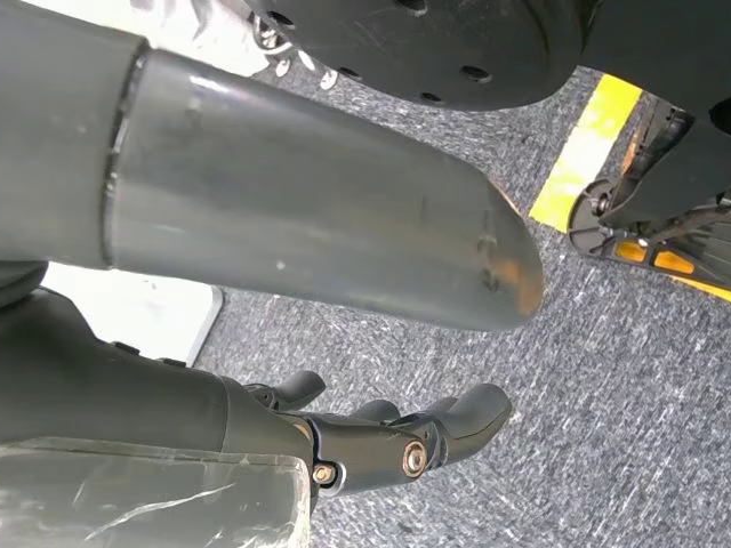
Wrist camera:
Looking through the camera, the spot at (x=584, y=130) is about 32.4 in away.
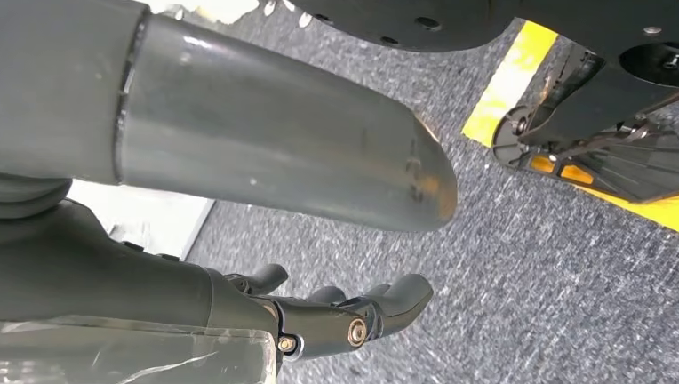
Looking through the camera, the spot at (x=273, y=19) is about 59.7 in away.
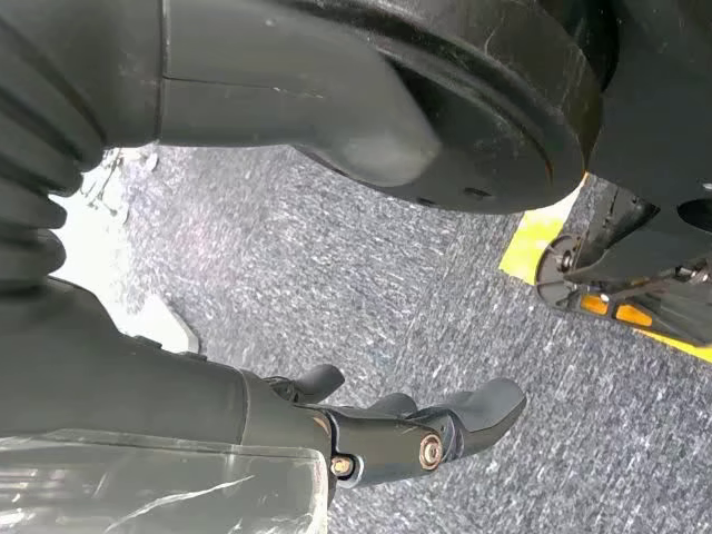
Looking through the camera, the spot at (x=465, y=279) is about 35.7 in away.
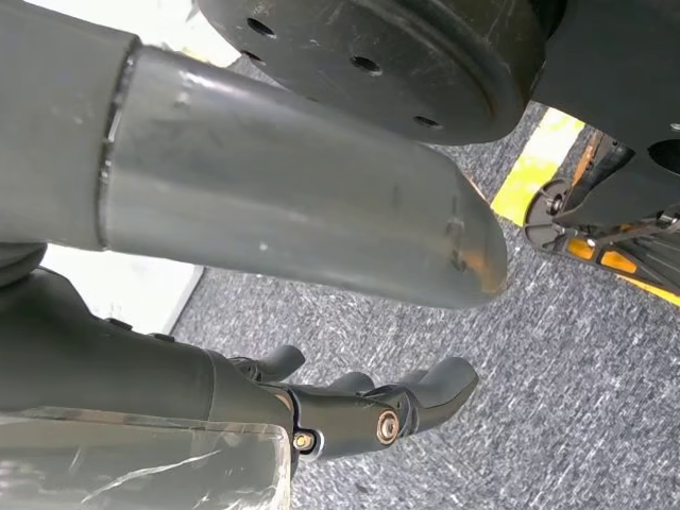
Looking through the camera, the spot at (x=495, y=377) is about 30.4 in away.
